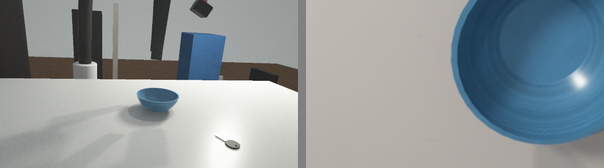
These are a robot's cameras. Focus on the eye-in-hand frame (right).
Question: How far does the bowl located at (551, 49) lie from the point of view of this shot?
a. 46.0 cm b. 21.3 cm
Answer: b.

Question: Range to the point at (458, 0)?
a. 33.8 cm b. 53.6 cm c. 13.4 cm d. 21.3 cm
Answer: d.

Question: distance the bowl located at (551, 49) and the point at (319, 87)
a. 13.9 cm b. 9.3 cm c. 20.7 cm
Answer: a.

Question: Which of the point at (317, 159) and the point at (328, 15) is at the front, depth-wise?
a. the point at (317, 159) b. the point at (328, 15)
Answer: b.

